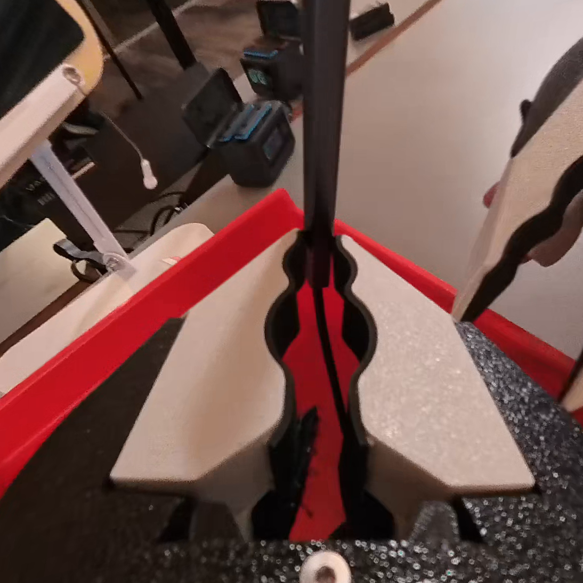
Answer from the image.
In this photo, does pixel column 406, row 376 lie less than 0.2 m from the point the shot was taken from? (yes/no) Yes.
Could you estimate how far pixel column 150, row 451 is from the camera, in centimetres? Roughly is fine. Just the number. 7
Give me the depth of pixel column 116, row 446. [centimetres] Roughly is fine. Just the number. 7
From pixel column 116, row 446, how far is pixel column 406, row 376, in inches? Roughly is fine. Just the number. 2
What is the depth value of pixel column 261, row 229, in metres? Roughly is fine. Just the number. 0.23
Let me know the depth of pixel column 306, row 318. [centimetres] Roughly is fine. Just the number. 28
